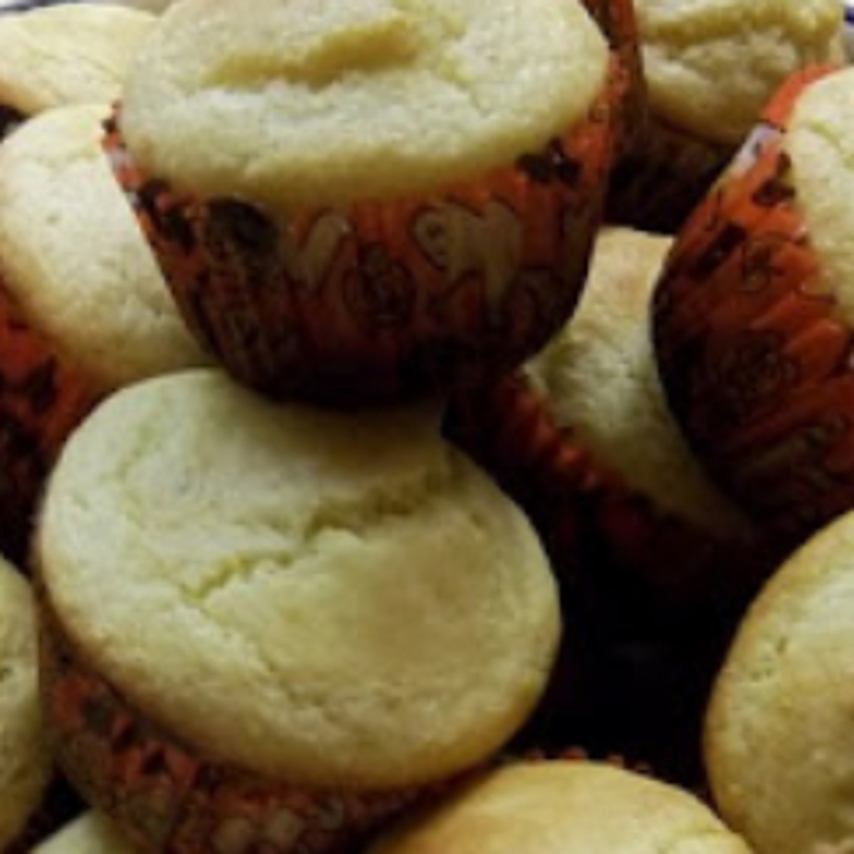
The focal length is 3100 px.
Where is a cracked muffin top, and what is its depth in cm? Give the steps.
Pixel: (295, 582)
Edge pixels: (50, 484), (547, 673)
Span in pixels = sqrt((547 - 50)^2 + (673 - 484)^2) = 532 px
Actual span: about 6.8 cm
Depth = focal length * actual span / span in pixels = 3100 * 6.8 / 532 = 39.6 cm
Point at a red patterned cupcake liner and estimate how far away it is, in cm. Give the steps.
Pixel: (386, 271)
Edge pixels: (176, 299), (593, 236)
Span in pixels = sqrt((593 - 176)^2 + (299 - 236)^2) = 422 px
Actual span: about 5.4 cm
Depth = focal length * actual span / span in pixels = 3100 * 5.4 / 422 = 39.7 cm
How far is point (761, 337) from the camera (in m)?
0.42
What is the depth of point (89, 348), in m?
0.43
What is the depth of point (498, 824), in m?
0.39
